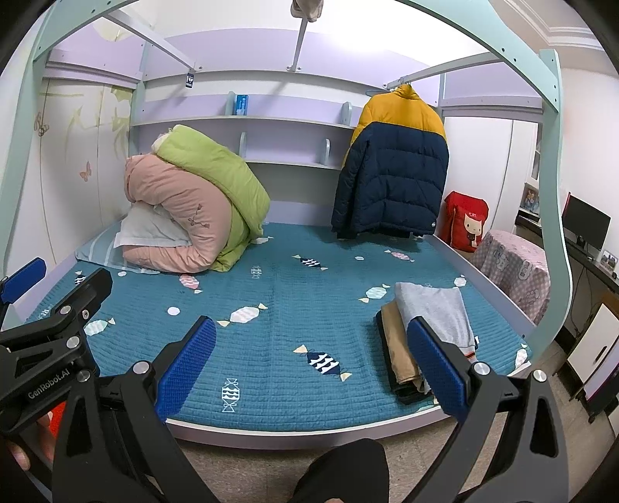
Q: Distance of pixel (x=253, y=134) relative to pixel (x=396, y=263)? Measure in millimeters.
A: 1040 millimeters.
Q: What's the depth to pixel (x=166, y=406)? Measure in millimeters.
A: 63 millimeters.
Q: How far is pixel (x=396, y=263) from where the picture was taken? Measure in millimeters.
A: 1189 millimeters.
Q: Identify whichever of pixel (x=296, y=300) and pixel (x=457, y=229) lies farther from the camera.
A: Pixel (x=457, y=229).
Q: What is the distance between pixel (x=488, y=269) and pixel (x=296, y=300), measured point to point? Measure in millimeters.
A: 962 millimeters.
